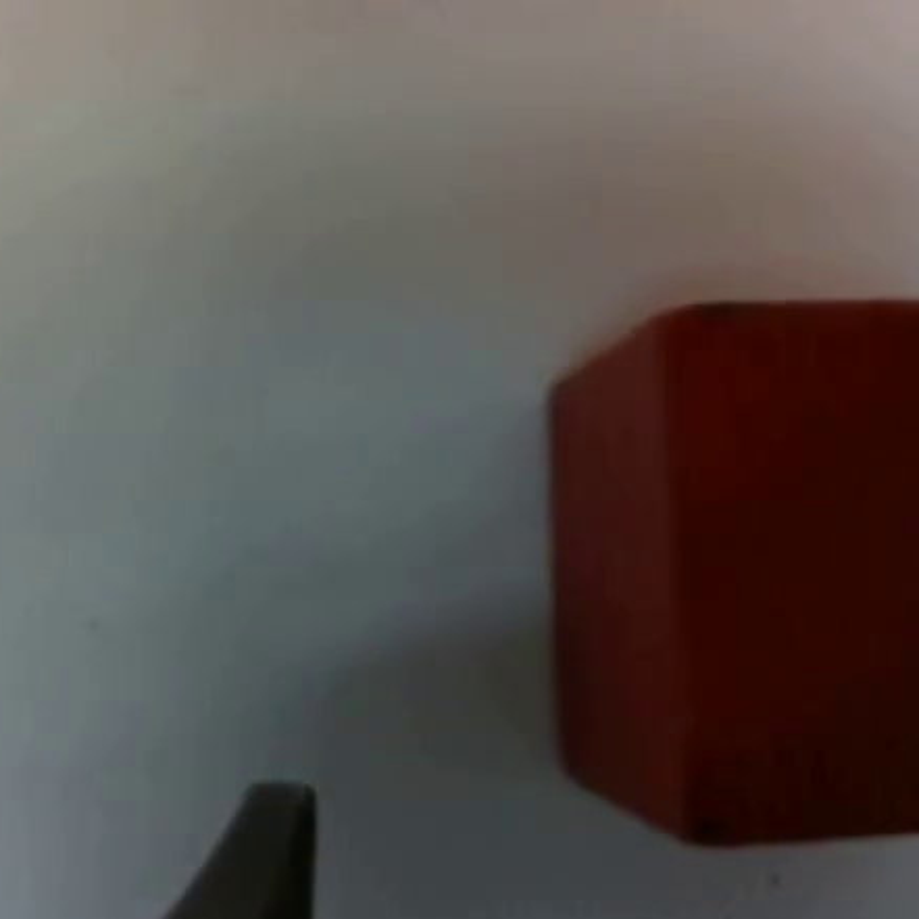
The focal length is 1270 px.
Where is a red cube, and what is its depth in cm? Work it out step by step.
Pixel: (797, 480)
Edges: (791, 305), (800, 839)
Span in pixels = sqrt((800 - 791)^2 + (839 - 305)^2) = 534 px
Physical span: about 4.7 cm
Distance from the camera = focal length * physical span / span in pixels = 1270 * 4.7 / 534 = 11.2 cm
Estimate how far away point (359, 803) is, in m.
0.159
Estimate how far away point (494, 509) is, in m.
0.164
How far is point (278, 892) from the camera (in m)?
0.094
